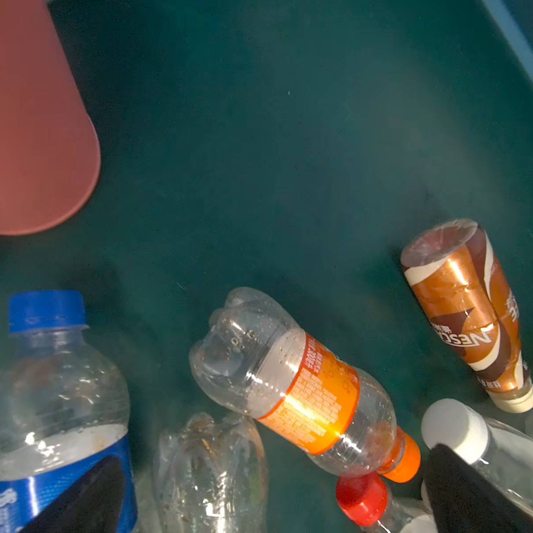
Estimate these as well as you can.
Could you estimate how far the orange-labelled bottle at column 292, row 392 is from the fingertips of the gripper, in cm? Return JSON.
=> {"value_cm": 6.5}
